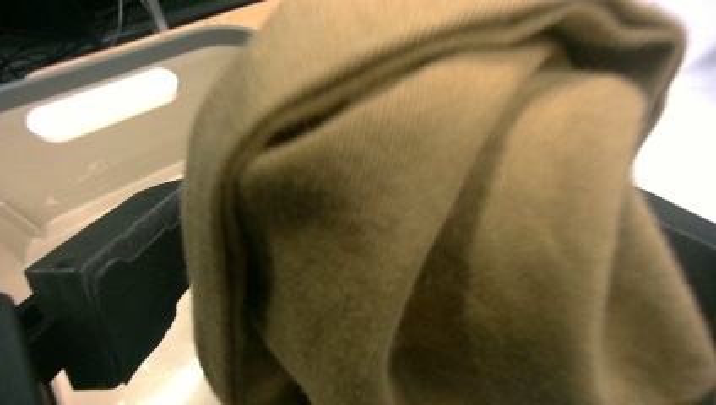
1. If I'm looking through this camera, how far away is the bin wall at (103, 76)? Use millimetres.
209
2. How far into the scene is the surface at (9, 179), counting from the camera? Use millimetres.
211
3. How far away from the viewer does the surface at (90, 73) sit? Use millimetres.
204
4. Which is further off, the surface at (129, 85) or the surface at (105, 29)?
surface at (105, 29)
